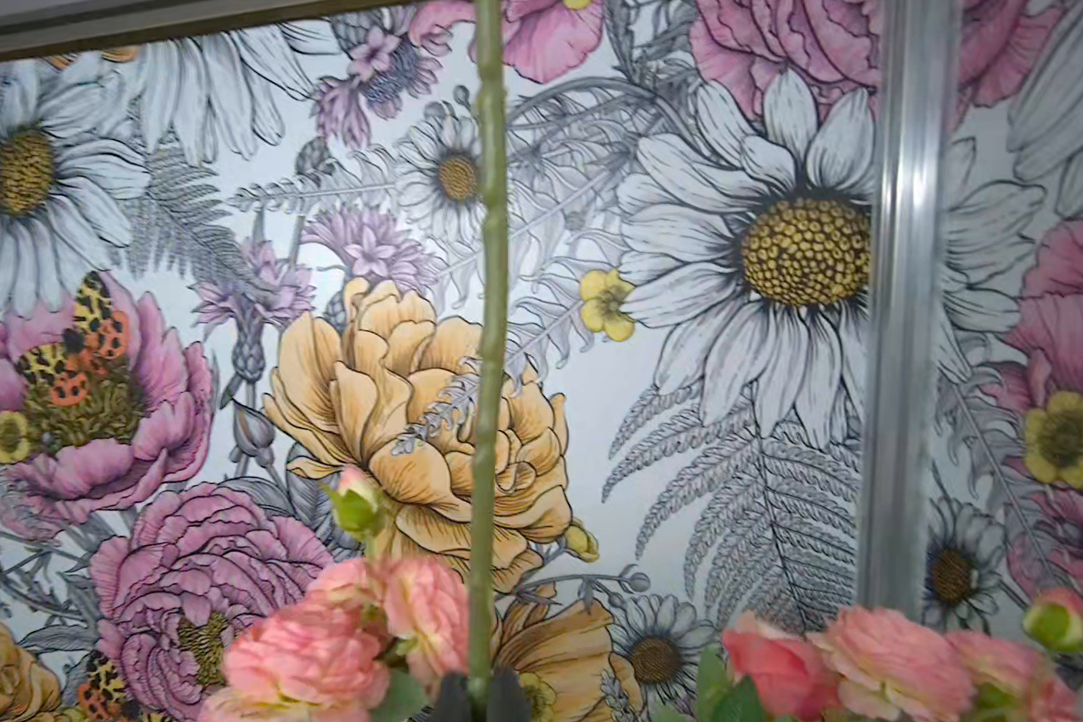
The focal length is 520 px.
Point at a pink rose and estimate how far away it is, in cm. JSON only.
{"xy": [788, 670], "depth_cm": 32.8}
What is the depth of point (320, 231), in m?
0.537
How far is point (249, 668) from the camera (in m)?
0.220
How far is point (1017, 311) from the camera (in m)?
0.407
